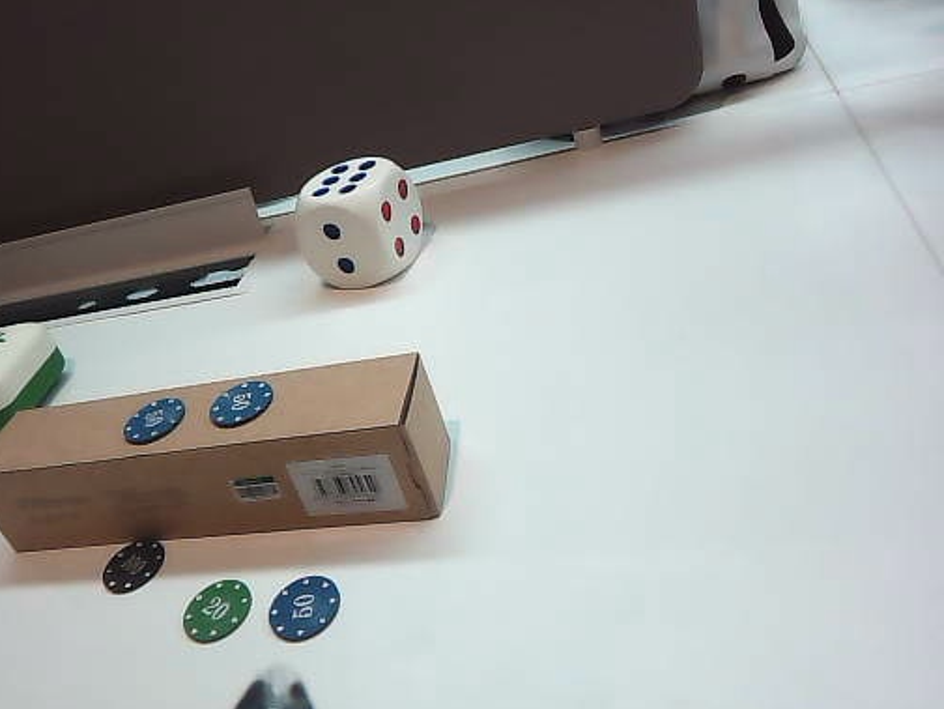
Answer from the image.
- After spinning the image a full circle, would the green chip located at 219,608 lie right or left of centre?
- left
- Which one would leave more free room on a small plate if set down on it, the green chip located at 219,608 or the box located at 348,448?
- the green chip
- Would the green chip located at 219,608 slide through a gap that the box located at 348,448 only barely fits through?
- yes
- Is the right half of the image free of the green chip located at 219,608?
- yes
